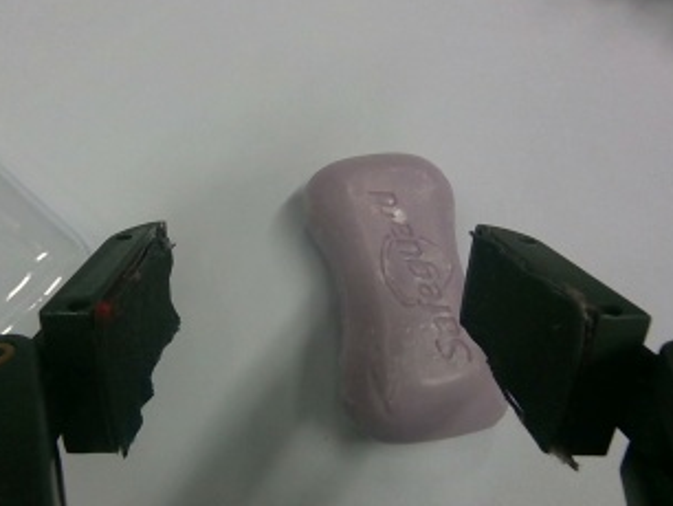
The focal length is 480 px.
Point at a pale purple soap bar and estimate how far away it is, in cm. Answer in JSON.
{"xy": [421, 394], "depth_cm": 13.0}
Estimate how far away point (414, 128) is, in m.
0.199
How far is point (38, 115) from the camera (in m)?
0.196
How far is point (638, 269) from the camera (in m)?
0.178
